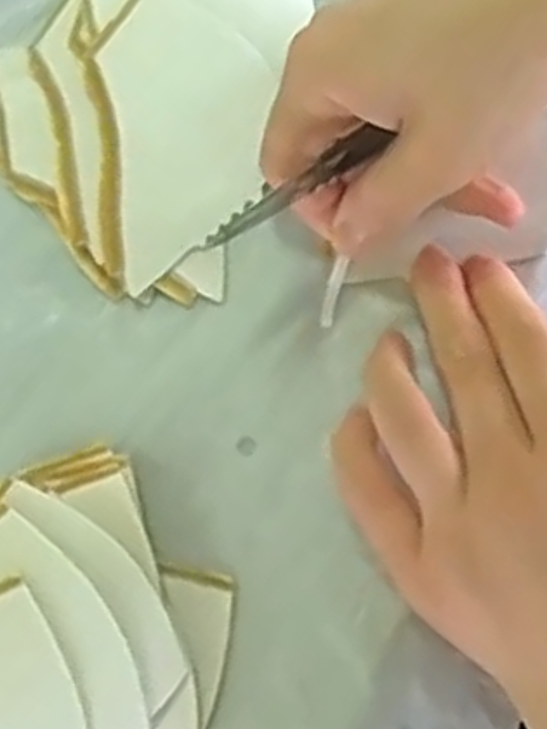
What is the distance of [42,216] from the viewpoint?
367mm

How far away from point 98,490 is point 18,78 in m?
0.145

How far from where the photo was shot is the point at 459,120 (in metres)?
0.295

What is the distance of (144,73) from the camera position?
1.182 feet

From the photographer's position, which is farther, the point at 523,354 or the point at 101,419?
the point at 101,419

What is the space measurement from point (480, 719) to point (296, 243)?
16.3 centimetres

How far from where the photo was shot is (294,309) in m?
0.354

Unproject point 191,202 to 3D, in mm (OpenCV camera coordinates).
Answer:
(-27, -54, 355)

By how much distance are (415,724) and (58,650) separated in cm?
11.0

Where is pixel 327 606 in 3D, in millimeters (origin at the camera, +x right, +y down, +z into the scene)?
(17, 73, 337)

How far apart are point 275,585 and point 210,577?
0.065 ft

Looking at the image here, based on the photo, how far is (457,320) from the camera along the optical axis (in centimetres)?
32.3

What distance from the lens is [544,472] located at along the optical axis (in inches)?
11.93

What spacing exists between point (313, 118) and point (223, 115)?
5.3 cm

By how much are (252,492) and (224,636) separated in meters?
0.043

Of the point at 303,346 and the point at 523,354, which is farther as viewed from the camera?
the point at 303,346

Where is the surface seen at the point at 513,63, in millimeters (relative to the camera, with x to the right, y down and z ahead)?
(67, -84, 289)

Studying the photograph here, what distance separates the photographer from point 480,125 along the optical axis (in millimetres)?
295

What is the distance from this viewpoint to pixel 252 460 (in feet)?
1.138

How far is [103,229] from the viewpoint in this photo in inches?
14.05

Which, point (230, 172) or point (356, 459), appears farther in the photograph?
point (230, 172)
